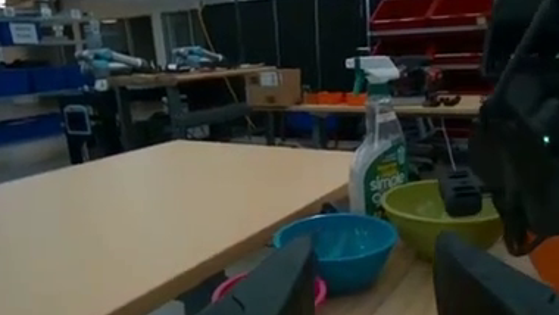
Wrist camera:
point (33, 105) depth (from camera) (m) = 5.442
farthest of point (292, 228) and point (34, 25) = point (34, 25)
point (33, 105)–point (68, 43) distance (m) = 0.763
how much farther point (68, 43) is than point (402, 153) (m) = 4.807
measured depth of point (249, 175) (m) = 1.051
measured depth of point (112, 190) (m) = 1.021
